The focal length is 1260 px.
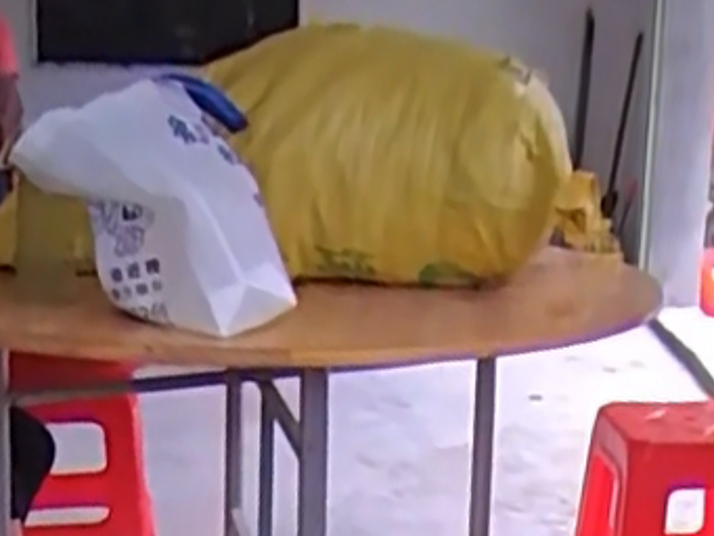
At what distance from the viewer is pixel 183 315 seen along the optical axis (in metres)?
1.307

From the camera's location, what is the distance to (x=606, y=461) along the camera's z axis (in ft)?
6.523

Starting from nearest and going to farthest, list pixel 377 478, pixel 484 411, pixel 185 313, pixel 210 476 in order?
pixel 185 313 → pixel 484 411 → pixel 210 476 → pixel 377 478

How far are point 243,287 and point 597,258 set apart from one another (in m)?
0.678

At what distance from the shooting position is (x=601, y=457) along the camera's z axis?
2.004 meters

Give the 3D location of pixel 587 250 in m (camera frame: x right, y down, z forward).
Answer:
(0.339, -0.026, 1.836)

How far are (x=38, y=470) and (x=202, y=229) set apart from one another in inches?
34.43

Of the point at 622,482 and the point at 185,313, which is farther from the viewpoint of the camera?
the point at 622,482

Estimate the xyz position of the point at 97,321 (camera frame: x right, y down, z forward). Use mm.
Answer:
(-294, 61, 1447)

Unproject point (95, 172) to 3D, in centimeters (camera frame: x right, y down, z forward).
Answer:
(-28.1, -10.3, 137.6)

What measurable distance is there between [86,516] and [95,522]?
0.020 meters

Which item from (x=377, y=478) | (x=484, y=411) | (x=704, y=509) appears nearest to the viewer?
(x=484, y=411)

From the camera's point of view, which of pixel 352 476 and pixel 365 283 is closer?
pixel 365 283

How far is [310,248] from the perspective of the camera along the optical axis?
161.1 cm

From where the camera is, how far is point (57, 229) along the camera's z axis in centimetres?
145.1

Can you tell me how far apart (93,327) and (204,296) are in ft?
0.690

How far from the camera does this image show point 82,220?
4.685 ft

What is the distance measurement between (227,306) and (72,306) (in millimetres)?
242

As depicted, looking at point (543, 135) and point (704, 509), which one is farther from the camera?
point (704, 509)

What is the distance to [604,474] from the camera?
201.6cm

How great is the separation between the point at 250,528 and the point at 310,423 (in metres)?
0.724

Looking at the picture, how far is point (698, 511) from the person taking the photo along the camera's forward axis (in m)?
1.924

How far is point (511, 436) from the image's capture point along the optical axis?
2913 millimetres
